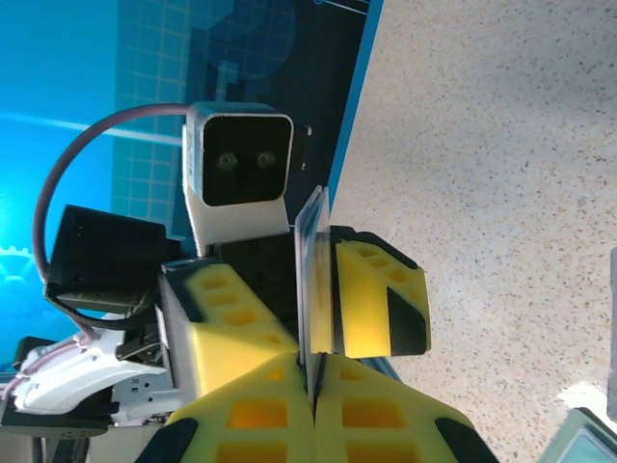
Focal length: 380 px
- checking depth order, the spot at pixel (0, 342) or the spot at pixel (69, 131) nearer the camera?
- the spot at pixel (69, 131)
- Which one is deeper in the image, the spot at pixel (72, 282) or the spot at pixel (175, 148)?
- the spot at pixel (175, 148)
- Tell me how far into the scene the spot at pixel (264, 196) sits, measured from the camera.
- 185 millimeters
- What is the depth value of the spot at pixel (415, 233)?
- 488 millimeters
